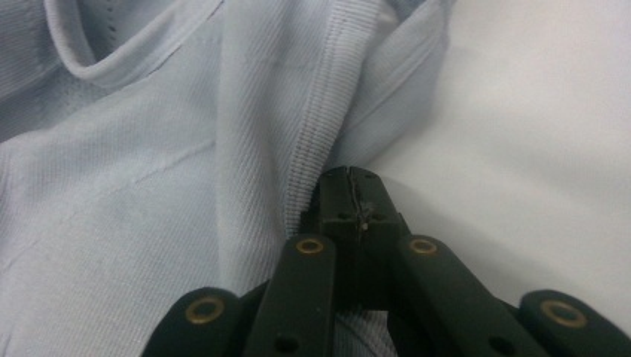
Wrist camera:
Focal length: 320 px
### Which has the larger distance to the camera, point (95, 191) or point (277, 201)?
point (95, 191)

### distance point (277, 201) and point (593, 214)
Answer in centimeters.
10.2 centimetres

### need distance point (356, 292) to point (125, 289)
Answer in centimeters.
9.7 centimetres

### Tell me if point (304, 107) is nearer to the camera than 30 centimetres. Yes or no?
yes

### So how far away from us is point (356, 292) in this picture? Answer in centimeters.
8.1 centimetres

